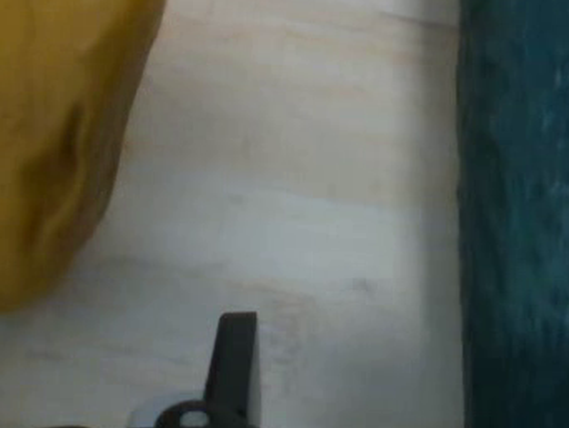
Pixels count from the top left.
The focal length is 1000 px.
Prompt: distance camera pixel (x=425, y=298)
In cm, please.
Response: ~24.4 centimetres

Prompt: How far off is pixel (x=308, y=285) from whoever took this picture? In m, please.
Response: ~0.244 metres

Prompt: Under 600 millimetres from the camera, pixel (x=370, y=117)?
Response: yep

